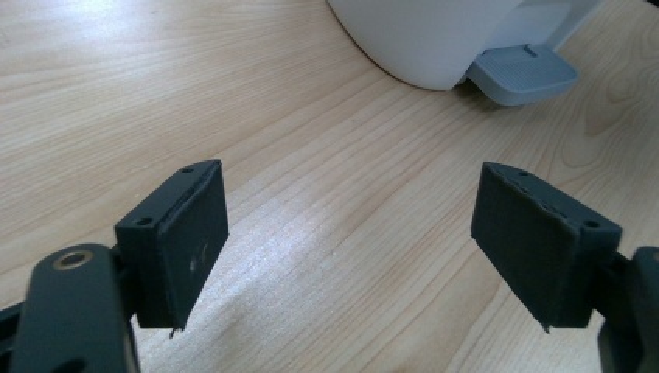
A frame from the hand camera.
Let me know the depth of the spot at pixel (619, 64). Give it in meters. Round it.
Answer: about 0.29 meters
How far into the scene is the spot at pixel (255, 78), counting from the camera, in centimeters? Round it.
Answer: about 20 centimeters
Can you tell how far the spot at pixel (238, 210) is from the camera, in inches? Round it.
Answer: about 6 inches
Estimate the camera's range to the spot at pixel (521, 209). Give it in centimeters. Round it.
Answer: about 8 centimeters
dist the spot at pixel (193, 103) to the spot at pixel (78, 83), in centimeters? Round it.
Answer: about 6 centimeters
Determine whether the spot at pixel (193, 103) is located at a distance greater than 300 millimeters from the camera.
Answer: no
